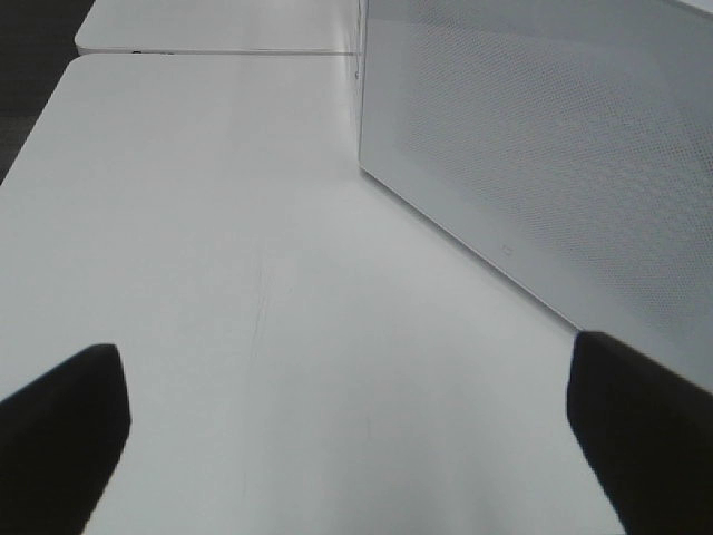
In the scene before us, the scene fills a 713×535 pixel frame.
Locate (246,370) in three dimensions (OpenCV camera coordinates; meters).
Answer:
(-0.074, 0.088, 0.380)

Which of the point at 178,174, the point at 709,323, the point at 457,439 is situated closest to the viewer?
the point at 709,323

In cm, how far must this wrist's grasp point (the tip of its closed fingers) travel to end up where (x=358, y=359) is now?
27.0

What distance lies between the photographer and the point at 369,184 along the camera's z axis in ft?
1.671

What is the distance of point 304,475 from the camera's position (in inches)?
13.09

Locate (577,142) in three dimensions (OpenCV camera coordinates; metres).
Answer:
(0.129, -0.059, 0.321)

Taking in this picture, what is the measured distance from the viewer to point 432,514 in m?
0.319

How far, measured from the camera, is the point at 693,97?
26.1cm

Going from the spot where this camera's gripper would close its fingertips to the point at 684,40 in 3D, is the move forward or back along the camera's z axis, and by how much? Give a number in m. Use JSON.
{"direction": "forward", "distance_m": 0.131}

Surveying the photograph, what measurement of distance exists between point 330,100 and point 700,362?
1.378 ft

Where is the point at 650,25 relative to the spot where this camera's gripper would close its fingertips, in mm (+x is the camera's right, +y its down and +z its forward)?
(139, -134, 139)

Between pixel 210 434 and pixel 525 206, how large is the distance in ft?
0.841

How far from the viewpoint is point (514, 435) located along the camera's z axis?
1.152 feet

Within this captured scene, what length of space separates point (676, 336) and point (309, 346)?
0.234m

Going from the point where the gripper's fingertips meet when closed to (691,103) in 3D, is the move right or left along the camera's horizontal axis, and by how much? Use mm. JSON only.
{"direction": "right", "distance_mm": 159}

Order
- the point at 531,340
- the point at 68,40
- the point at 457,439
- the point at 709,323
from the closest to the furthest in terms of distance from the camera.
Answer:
the point at 709,323, the point at 457,439, the point at 531,340, the point at 68,40

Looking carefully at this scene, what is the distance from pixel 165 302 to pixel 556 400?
288 millimetres

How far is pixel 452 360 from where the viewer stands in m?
0.386

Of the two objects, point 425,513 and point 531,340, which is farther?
point 531,340

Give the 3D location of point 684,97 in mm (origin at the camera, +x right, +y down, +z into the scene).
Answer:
(157, -69, 264)

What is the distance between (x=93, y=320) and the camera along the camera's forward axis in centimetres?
40.6

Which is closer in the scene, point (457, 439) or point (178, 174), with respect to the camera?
point (457, 439)

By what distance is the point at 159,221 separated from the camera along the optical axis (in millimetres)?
475

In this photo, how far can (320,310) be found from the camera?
0.414 m

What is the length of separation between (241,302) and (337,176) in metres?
0.161

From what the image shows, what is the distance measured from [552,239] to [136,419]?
0.298m

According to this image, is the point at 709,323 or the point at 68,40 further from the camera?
the point at 68,40
